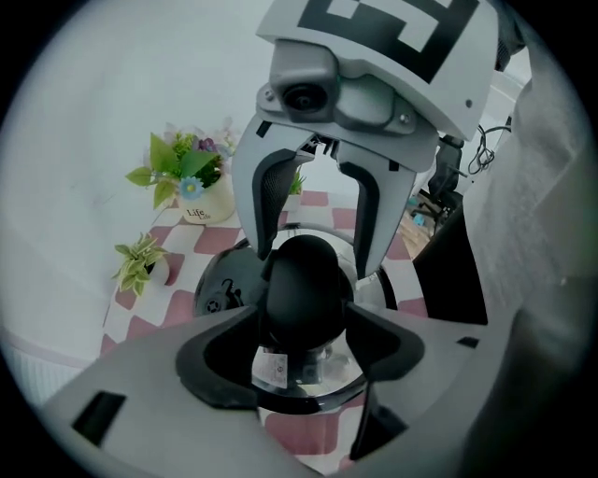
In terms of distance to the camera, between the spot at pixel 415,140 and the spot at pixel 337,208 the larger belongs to the spot at pixel 337,208.
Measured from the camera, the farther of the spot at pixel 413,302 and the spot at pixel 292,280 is the spot at pixel 413,302.
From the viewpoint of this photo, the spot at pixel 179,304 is 16.0 cm away.
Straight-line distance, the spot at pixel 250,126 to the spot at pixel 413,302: 29.0 cm.
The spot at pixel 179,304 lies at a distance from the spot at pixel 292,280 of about 19.9 cm.
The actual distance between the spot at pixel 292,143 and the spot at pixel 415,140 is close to 7.8 cm.
